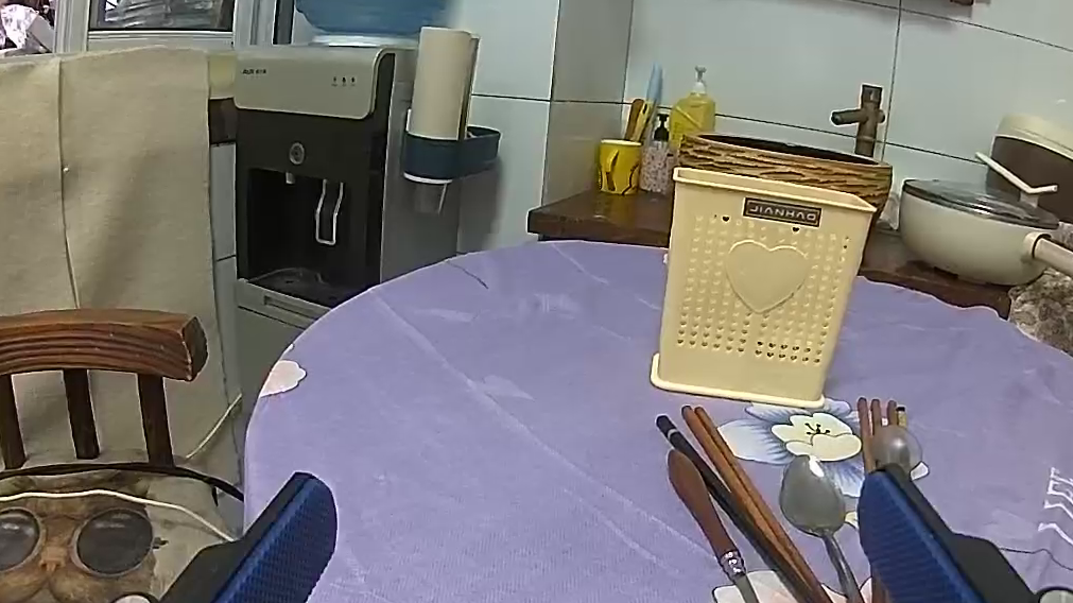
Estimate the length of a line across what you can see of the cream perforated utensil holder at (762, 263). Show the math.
True size ≈ 12.9 cm
Edges: (667, 277), (846, 302)
Size in pixels = √((846 - 667)² + (302 - 277)²) = 181 px
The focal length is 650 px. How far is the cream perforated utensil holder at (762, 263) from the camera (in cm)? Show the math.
Distance = focal length × true size / size in pixels = 650 × 12.9 / 181 = 46.3 cm
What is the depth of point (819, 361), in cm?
45.4
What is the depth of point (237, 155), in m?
0.98
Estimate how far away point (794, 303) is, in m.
0.44
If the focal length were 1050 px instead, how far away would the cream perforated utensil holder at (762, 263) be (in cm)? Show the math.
Distance = focal length × true size / size in pixels = 1050 × 12.9 / 181 = 74.8 cm
